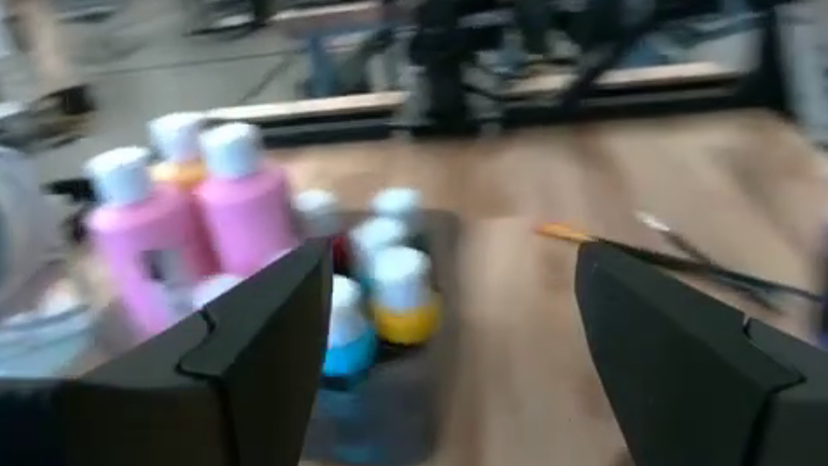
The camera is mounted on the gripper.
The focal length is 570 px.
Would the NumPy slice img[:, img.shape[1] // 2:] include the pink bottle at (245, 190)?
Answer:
no
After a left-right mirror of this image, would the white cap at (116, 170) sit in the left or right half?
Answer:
right
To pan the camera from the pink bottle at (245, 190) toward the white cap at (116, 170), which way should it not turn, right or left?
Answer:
right
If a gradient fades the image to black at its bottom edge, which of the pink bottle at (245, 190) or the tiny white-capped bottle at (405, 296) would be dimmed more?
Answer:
the tiny white-capped bottle
